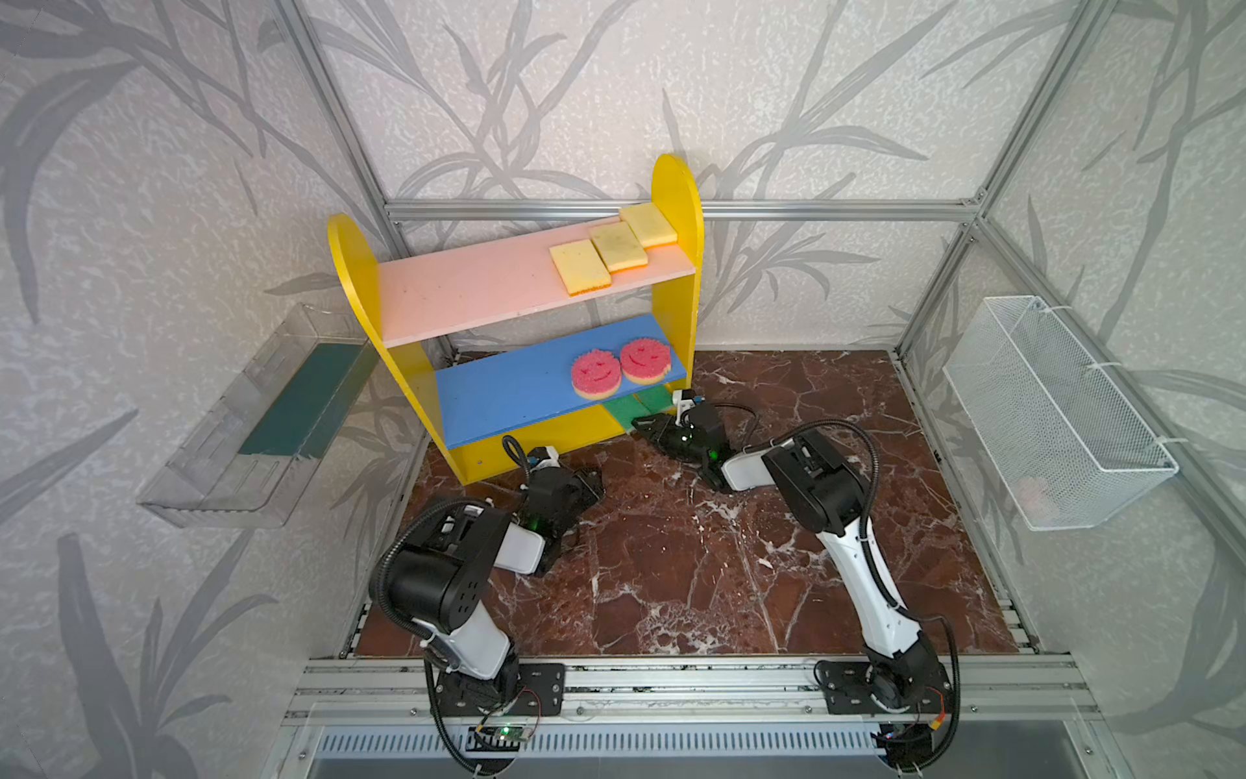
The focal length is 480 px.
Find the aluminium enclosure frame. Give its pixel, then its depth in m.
(943, 207), 0.969 m
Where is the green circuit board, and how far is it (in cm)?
(479, 737), 72.0 cm
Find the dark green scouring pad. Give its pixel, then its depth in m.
(300, 433), 0.611 m
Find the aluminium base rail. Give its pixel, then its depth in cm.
(772, 690), 76.6 cm
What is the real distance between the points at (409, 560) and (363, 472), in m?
0.551
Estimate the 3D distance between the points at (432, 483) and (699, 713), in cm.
66.7
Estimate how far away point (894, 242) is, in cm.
105.2
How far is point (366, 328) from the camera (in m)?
0.650
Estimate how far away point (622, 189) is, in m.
0.955
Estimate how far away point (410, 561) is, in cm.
48.0
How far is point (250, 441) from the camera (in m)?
0.665
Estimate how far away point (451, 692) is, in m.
0.745
